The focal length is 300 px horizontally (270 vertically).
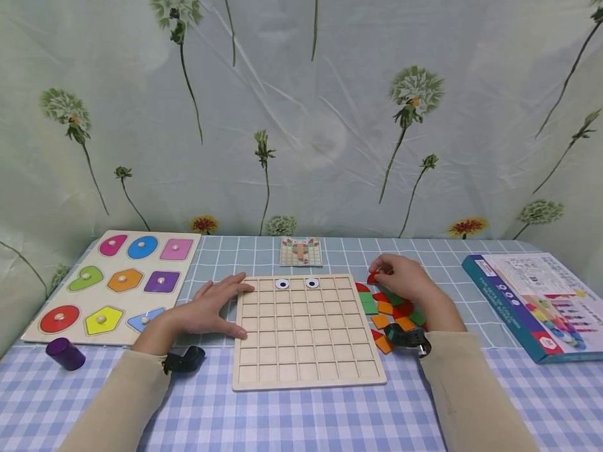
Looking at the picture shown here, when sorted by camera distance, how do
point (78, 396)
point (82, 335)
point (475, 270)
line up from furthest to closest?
point (475, 270) → point (82, 335) → point (78, 396)

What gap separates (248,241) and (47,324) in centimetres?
39.8

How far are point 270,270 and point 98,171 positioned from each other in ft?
1.38

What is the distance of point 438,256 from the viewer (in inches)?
26.56

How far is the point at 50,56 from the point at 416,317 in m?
0.76

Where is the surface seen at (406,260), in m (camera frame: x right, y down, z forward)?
(0.180, 0.066, 0.535)

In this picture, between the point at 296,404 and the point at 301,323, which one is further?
the point at 301,323

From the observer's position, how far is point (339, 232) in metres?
0.73

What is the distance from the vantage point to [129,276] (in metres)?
0.56

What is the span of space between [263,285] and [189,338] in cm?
16.2

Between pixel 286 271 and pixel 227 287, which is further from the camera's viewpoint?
pixel 286 271

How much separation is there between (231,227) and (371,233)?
0.34 metres

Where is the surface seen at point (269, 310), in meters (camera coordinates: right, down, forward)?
(-0.057, 0.166, 0.526)

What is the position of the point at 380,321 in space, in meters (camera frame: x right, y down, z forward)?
(0.134, 0.183, 0.529)

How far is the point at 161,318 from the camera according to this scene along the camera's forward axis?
0.42 meters

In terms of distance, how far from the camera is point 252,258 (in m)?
0.64

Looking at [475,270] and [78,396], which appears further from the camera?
[475,270]

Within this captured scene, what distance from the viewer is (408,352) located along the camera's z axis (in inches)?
19.29

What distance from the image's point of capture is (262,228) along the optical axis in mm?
708

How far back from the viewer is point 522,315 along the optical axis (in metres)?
0.52

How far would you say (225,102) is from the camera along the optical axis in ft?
1.71

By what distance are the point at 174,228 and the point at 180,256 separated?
0.426 feet

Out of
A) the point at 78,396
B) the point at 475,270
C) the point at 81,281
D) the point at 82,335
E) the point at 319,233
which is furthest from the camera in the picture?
the point at 319,233
